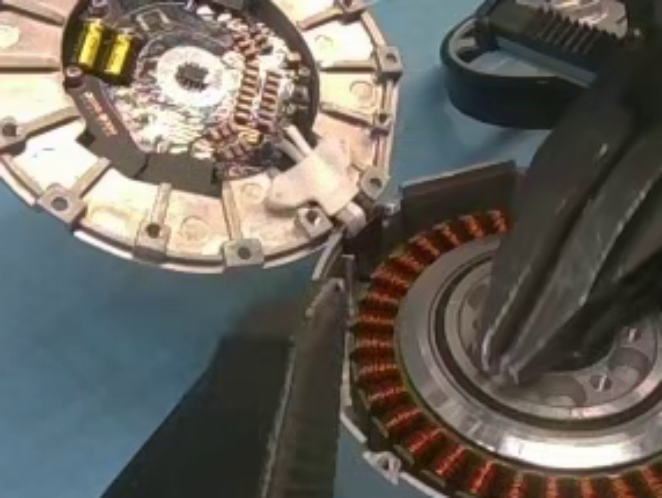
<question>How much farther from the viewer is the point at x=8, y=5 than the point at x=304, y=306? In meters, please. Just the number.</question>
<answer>0.090</answer>
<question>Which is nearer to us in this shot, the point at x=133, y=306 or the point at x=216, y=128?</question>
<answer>point at x=216, y=128</answer>
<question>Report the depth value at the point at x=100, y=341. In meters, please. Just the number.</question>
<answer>0.212</answer>
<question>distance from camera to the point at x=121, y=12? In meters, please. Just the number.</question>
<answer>0.194</answer>
